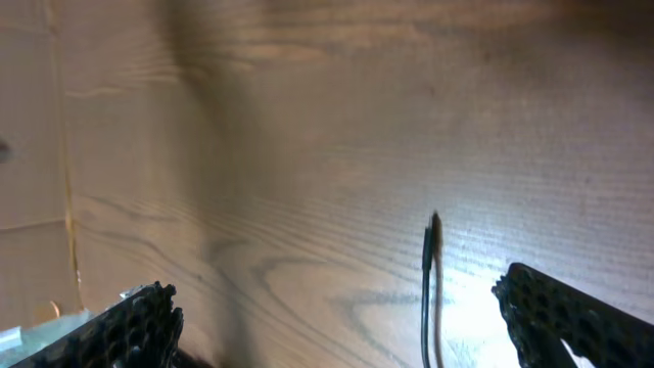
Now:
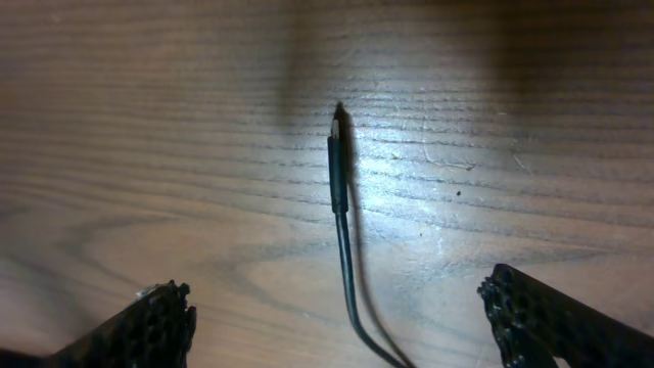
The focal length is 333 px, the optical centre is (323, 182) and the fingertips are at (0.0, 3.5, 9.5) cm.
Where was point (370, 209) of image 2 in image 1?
[446, 278]
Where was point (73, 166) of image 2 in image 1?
[285, 222]
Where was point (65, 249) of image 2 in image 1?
[254, 273]
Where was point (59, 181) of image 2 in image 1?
[273, 229]
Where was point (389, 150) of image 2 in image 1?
[460, 242]
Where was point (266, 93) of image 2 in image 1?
[398, 200]
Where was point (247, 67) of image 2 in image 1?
[392, 187]
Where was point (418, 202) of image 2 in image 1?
[475, 277]
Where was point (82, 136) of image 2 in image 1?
[297, 207]
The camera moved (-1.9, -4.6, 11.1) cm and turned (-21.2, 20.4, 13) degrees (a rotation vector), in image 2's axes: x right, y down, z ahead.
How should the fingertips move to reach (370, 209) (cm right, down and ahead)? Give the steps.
In image 1: (446, 278)
Lens distortion: small
Without the rotation = (446, 278) rotated by (21.2, -20.4, -13) degrees = (324, 135)
Shift in y = 135 - 209 = -74 px
Pixels from centre = 135 - 182 = -47 px
Depth = (focal length × move down - pixels from centre × move ahead) / shift = (333 × (-4.6) - (-47) × 11.1) / (-74) = (-1531.8 - (-521.7)) / (-74) = -1010.1 / (-74) = 13.7 cm
Right of the camera = (x - centre x) × depth / focal length = (370 - 323) × 13.7 / 333 = 1.9 cm
Down from the camera = (y - centre y) × depth / focal length = (209 - 182) × 13.7 / 333 = 1.1 cm
From the fingertips = (right, down, depth) - fingertips = (1.9, 1.1, 13.7) - (0.0, 3.5, 9.5) = (1.9, -2.4, 4.2) cm
Is that point where the fingertips would close? no
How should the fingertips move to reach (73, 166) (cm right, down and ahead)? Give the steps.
In image 1: (285, 222)
Lens distortion: small
Without the rotation = (285, 222) rotated by (21.2, -20.4, -13) degrees = (148, 118)
Shift in x = 148 - 73 = 75 px
Pixels from centre = 148 - 323 = -175 px
Depth = (focal length × move right - pixels from centre × move ahead) / shift = (333 × (-1.9) - (-175) × 11.1) / 75 = (-632.7 - (-1942.5)) / 75 = 1309.8 / 75 = 17.5 cm
Right of the camera ≈ -13.4 cm
Down from the camera ≈ -0.9 cm
From the fingertips = (right, down, depth) - fingertips = (-13.4, -0.9, 17.5) - (0.0, 3.5, 9.5) = (-13.4, -4.4, 8.0) cm
Is that point where the fingertips would close? no
